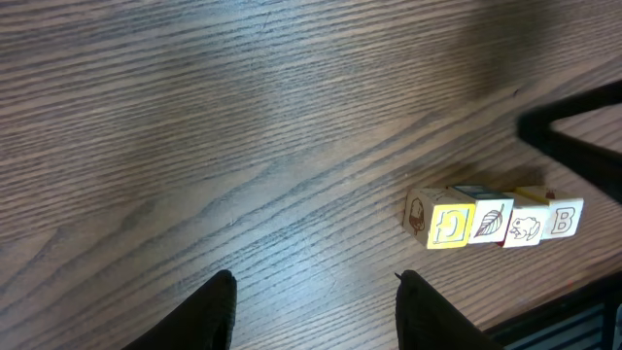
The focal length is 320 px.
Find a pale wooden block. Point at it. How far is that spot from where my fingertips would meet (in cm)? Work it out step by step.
Where the fingertips would meet: pixel (309, 287), depth: about 9.5 cm
Pale wooden block: pixel (439, 214), depth: about 19.0 cm
Forward = object depth - fingertip depth = 19.0 - 9.5 = 9.5 cm
Right of the fingertips: about 7.8 cm
Down from the fingertips: about -1.0 cm
Straight-line distance = sqrt(forward^2 + right^2 + down^2) = sqrt(9.5^2 + 7.8^2 + (-1.0)^2) = 12.3 cm
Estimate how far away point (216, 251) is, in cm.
19.4
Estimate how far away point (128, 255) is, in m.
0.182
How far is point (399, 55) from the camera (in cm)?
18.6
